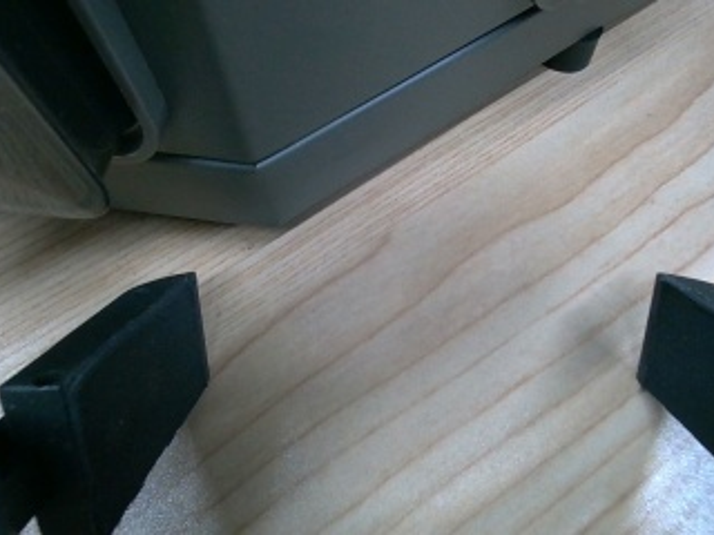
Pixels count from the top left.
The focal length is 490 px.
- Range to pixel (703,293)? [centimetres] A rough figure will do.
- 8 cm
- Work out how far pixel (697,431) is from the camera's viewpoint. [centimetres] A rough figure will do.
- 8 cm
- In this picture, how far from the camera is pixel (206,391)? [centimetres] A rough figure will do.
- 12 cm
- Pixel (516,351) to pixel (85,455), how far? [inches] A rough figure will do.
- 4 in
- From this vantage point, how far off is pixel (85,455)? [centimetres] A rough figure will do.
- 6 cm
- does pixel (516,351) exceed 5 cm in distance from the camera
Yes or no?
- yes
